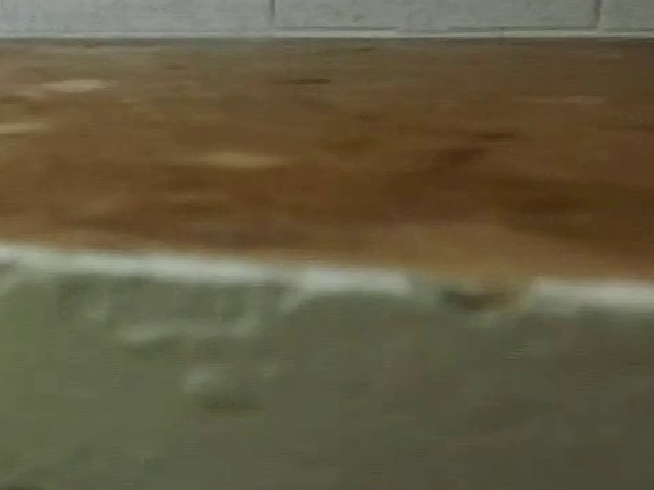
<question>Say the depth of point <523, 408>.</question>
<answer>The range from the camera to point <523, 408> is 7.1cm.</answer>
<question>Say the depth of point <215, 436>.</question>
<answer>The range from the camera to point <215, 436> is 7.4cm.</answer>
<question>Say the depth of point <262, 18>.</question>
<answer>The range from the camera to point <262, 18> is 35.9cm.</answer>
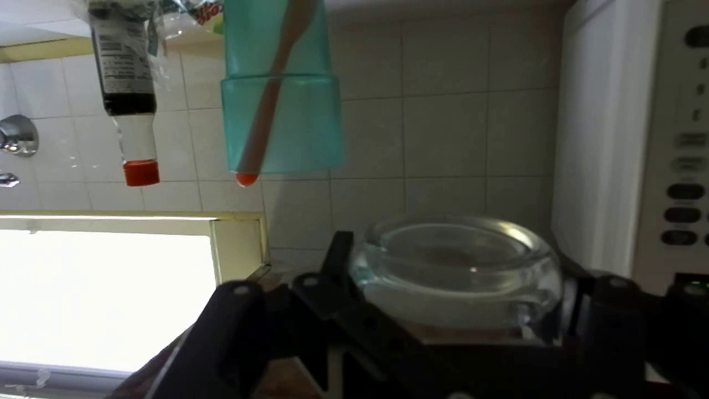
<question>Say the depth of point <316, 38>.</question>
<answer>The range from the camera to point <316, 38> is 28.9cm.</answer>
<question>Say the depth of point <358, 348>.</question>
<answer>The range from the camera to point <358, 348> is 9.2cm.</answer>
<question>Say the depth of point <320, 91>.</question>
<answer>The range from the camera to point <320, 91> is 29.3cm.</answer>
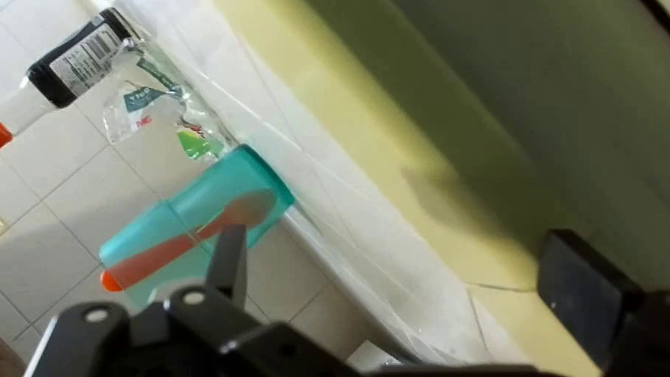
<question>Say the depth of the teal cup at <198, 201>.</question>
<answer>The range from the camera to the teal cup at <198, 201> is 41.7cm.</answer>
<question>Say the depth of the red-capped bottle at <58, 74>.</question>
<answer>The range from the camera to the red-capped bottle at <58, 74> is 46.1cm.</answer>
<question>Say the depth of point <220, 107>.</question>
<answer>The range from the camera to point <220, 107> is 40.7cm.</answer>
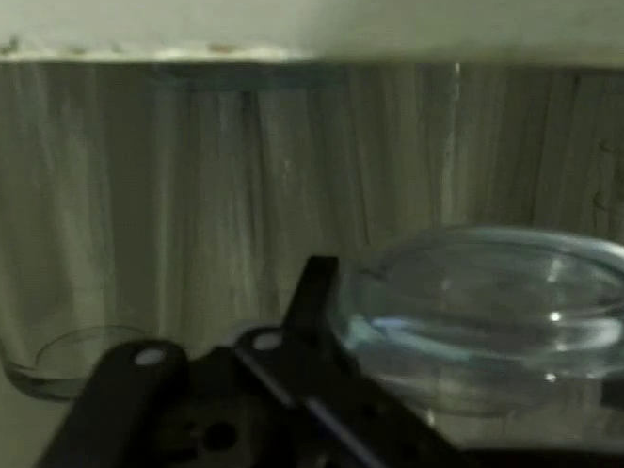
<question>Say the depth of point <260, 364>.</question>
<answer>The range from the camera to point <260, 364> is 11.6cm.</answer>
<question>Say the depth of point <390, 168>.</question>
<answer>The range from the camera to point <390, 168> is 26.3cm.</answer>
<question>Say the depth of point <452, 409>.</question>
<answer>The range from the camera to point <452, 409> is 14.0cm.</answer>
